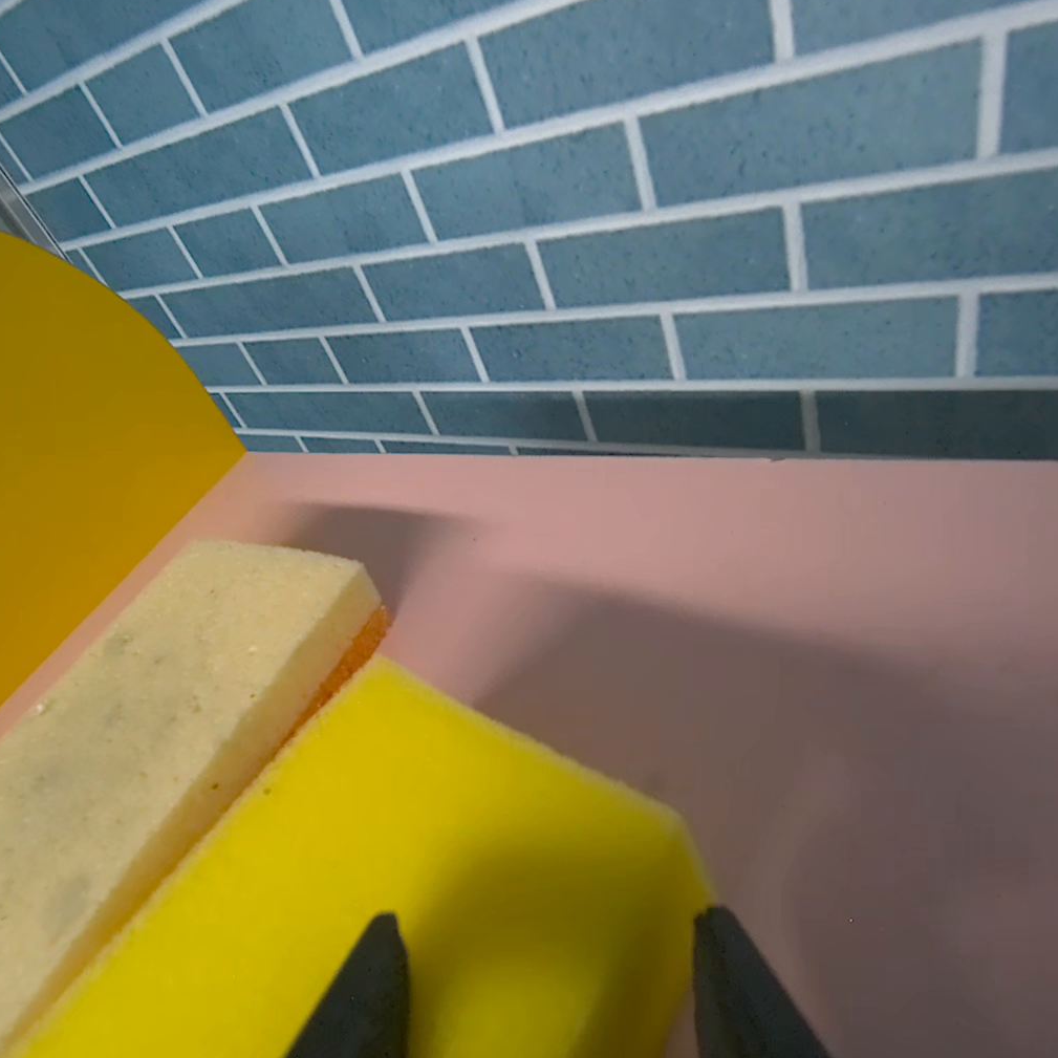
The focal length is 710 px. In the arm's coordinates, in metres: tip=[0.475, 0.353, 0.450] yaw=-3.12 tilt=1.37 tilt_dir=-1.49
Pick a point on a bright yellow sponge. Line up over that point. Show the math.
Bright yellow sponge: pixel (367, 822)
Where the gripper would land: (535, 948)
Error right in the image ~ -0.023 m
Error up in the image ~ 0.016 m
Image right, in the arm's axes = (cos(yaw), sin(yaw)) = (cos(-3.12), sin(-3.12)) = (-1.000, -0.022)
Image up, in the arm's axes = (-sin(yaw), cos(yaw)) = (0.022, -1.000)
Move = error right * image right + error up * image up = -0.023 * (-1.000, -0.022) + 0.016 * (0.022, -1.000) = (0.023, -0.015) m
Target = tip + move = (0.475, 0.353) + (0.023, -0.015) = (0.498, 0.338) m
Distance to move = sqrt(0.023**2 + (-0.015)**2) = 0.027 m
Lined up before the move (within 0.02 m)? 0.027 >= 0.02, so no
